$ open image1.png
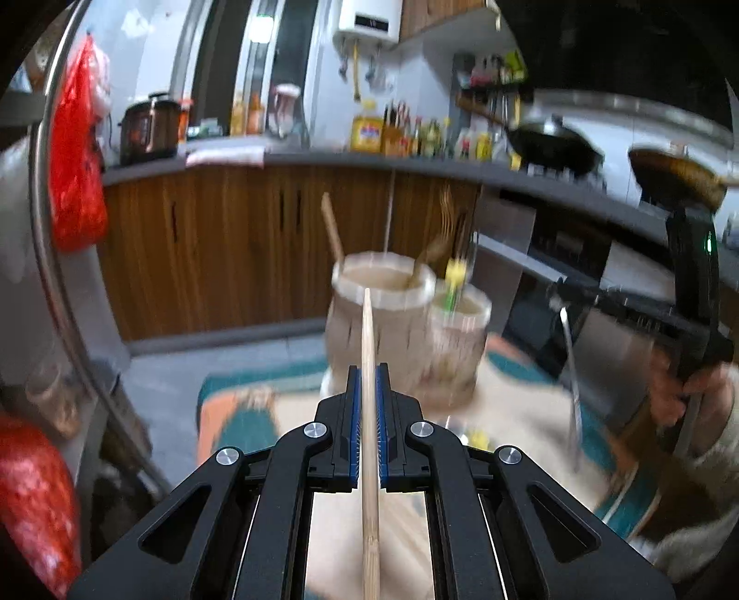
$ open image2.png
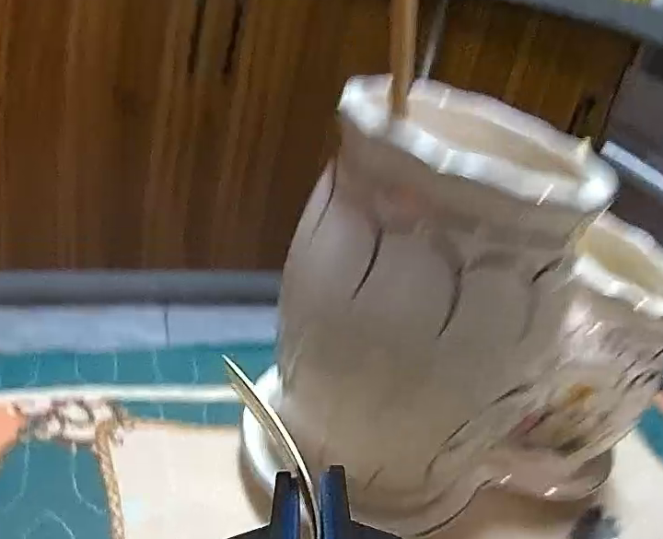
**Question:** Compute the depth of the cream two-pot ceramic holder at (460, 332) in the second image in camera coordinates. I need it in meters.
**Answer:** 0.145

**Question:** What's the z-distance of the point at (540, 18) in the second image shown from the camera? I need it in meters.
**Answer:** 0.745

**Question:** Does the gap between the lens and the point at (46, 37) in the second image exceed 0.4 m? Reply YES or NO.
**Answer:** YES.

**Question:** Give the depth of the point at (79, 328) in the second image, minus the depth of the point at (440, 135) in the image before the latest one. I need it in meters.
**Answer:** -0.184

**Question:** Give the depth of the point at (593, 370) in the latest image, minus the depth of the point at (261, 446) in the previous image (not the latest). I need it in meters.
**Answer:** -0.044

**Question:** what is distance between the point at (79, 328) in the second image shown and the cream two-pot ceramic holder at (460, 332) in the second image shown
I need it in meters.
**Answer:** 1.032

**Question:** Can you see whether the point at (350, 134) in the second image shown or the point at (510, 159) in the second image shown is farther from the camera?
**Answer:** point at (510, 159) in the second image shown

